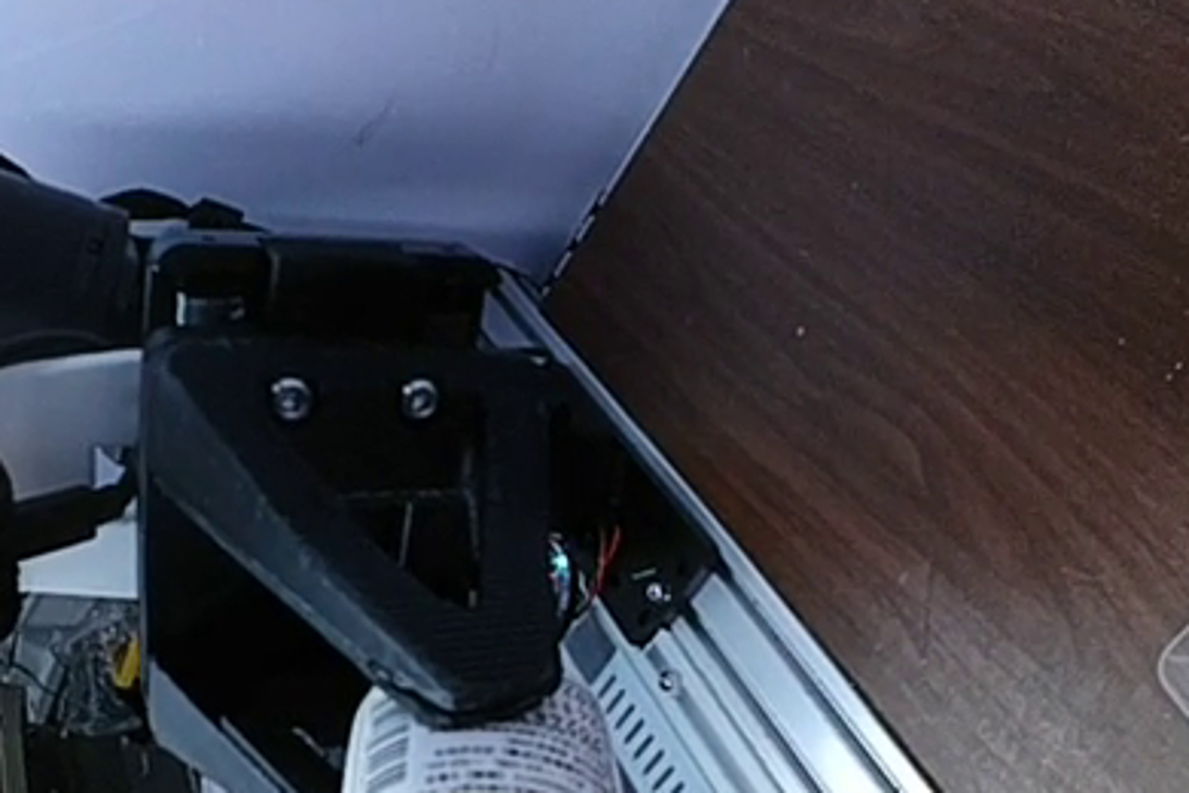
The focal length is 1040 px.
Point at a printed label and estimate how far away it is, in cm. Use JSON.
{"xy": [550, 757], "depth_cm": 10.9}
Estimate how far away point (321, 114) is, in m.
0.629
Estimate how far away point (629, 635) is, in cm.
54.5
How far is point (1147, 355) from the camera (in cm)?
35.3
